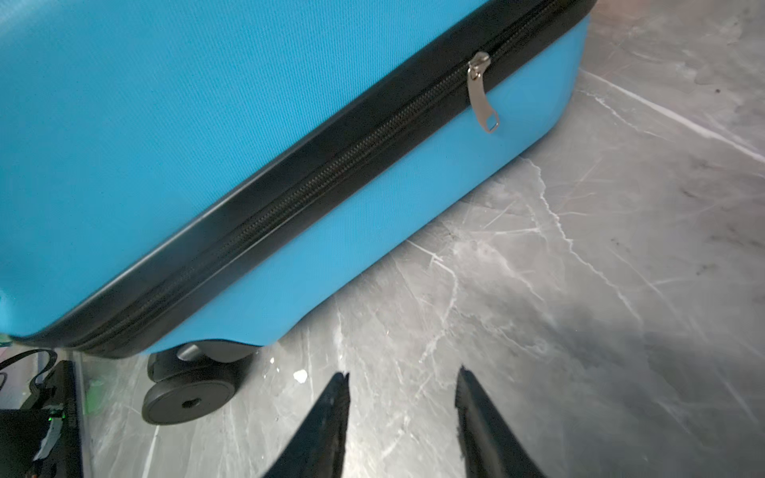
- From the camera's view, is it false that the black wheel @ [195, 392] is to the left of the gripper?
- No
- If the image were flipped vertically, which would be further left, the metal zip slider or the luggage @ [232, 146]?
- The luggage
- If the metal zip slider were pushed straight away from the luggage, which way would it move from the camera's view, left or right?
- Right
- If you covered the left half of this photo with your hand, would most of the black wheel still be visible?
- No
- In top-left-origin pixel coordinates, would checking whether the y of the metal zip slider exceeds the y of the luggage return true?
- No
